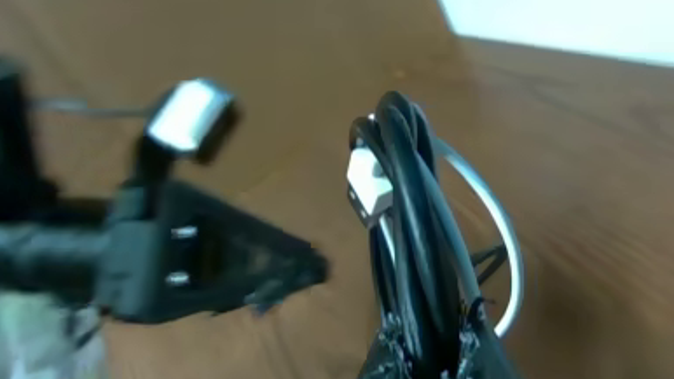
Query: farther from camera: the point at (533, 121) or the point at (273, 130)?
Result: The point at (273, 130)
Query: how far apart the point at (606, 109) and the point at (533, 177)
Result: 14.4 centimetres
Query: Along the viewing direction, how far away is the point at (599, 168)?
Result: 60.8 centimetres
Query: Can you tell if the point at (533, 177) is closer to the camera than the point at (166, 116)? Reply YES or NO.
Result: NO
Query: What distance is the point at (613, 322) from the camera at?
Result: 46.1 centimetres
Query: If I'm looking through this camera, how far away is the point at (606, 109)?
Result: 68.5 centimetres
Query: Now find how far the point at (613, 322) is from the point at (599, 168).
Result: 21.1 centimetres
